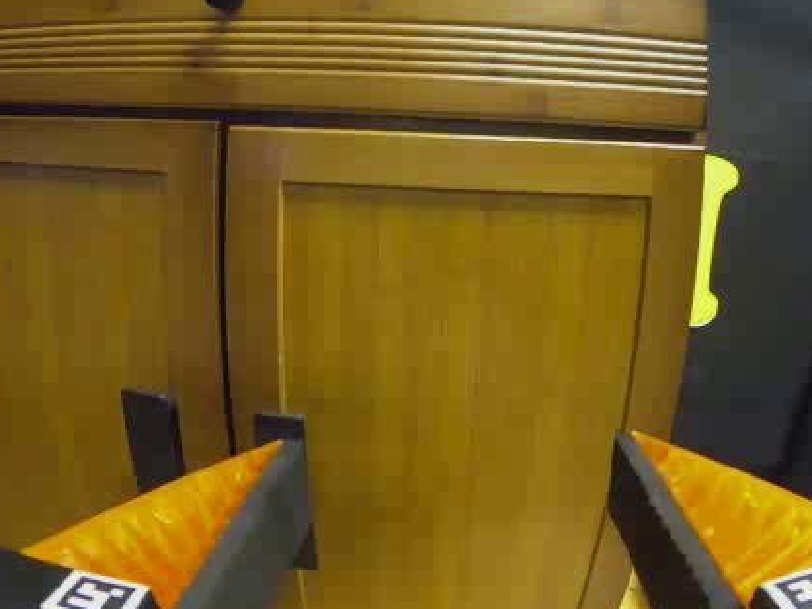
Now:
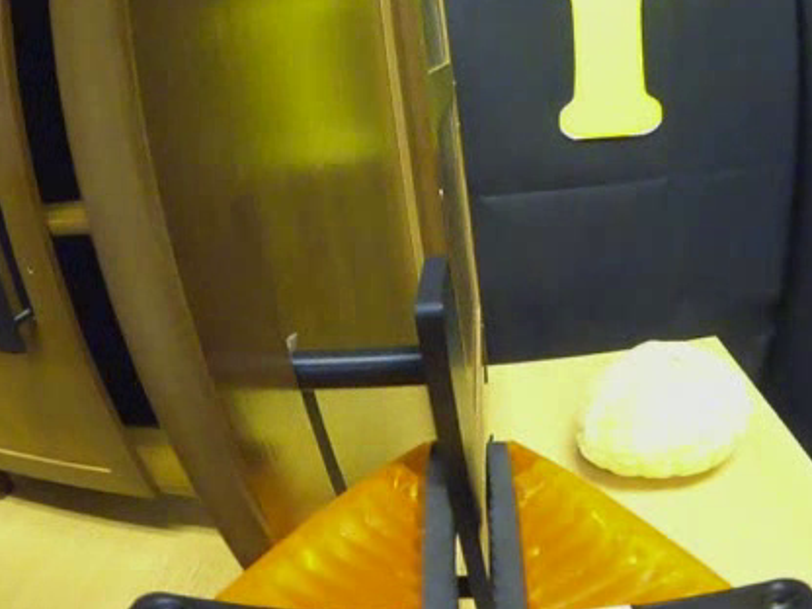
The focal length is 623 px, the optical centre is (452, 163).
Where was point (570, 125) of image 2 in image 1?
hidden
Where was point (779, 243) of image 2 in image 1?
[785, 421]
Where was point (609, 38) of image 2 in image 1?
hidden
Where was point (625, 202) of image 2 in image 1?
hidden
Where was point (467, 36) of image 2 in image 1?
hidden
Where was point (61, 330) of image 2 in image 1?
hidden
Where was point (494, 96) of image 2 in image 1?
hidden
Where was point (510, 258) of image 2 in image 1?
hidden
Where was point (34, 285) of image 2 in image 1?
hidden
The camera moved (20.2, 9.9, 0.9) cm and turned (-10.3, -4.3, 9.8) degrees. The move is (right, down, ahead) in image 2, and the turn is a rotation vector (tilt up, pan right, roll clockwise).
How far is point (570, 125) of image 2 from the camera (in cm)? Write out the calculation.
Same point in image 1: hidden, so can't triangulate
Estimated depth ≈ 92.5 cm
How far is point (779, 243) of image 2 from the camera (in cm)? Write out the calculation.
Same point in image 1: (785, 421)
Lens distortion: too large to triangulate
Estimated depth ≈ 98.6 cm
